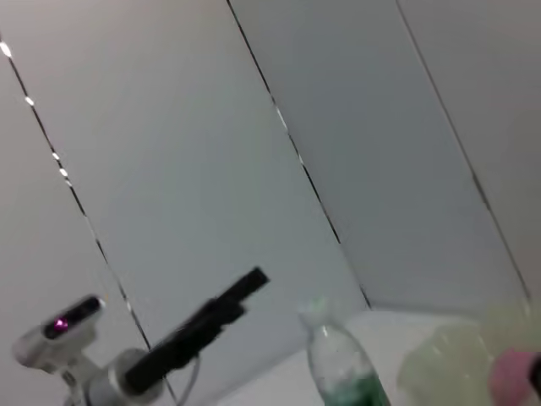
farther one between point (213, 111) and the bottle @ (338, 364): point (213, 111)
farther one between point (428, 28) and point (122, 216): point (122, 216)
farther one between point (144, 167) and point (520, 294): point (144, 167)
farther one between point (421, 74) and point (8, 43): point (8, 43)
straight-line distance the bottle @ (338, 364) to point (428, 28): 39.7 centimeters
